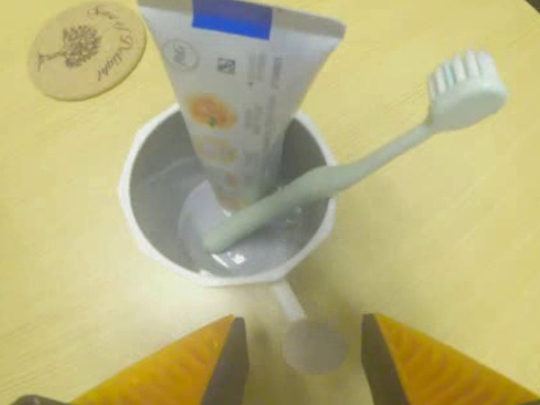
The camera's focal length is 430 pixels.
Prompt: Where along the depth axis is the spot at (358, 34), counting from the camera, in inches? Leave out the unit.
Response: 10.5

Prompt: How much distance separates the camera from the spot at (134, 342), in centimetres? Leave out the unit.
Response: 20.0

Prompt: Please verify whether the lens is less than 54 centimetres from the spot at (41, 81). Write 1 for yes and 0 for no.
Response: 1

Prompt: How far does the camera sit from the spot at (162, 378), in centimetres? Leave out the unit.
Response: 11.0

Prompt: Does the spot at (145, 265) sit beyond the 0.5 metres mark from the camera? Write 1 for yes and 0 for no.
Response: 0

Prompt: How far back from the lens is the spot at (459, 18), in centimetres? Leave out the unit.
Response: 27.7

